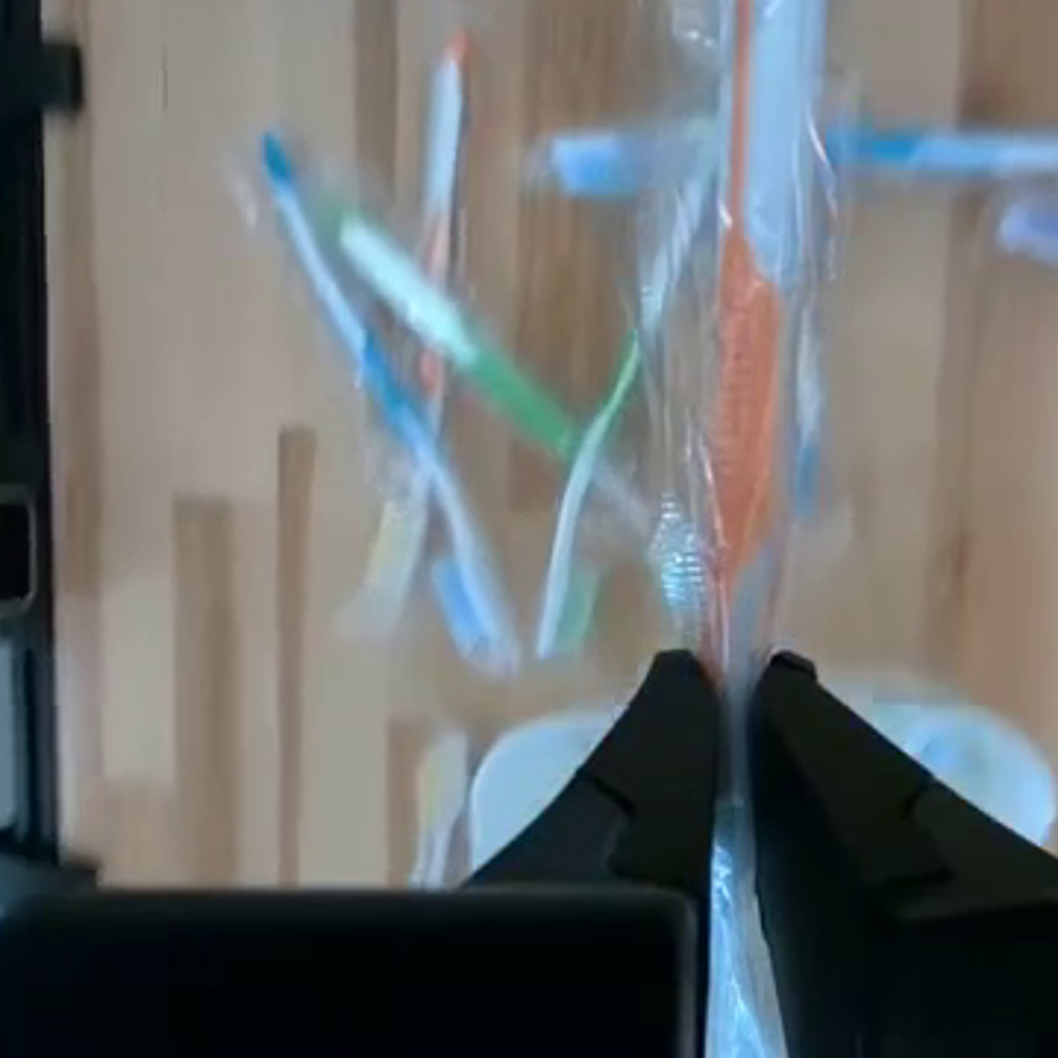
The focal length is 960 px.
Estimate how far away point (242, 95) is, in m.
0.33
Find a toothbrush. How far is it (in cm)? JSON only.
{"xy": [498, 659], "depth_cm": 31.2}
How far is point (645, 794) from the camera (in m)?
0.07
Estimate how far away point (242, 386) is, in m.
0.34
